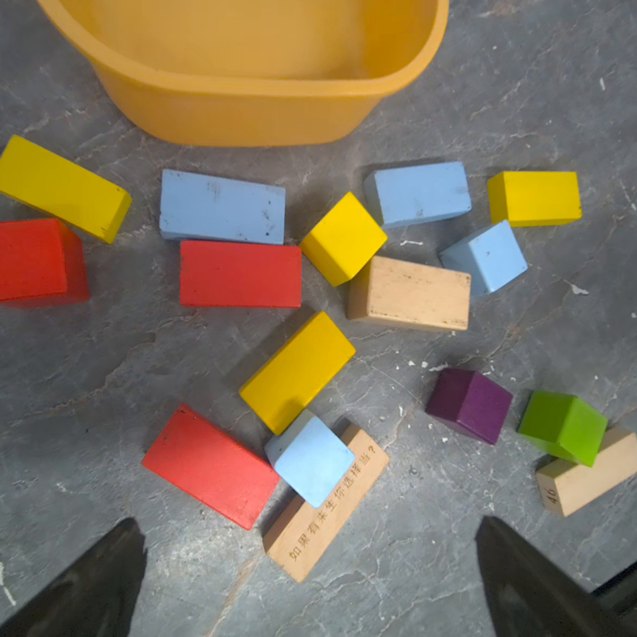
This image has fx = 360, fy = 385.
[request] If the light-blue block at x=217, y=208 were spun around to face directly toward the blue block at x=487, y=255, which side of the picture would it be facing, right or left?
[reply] right
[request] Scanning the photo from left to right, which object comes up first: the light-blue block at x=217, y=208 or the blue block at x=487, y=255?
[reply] the light-blue block
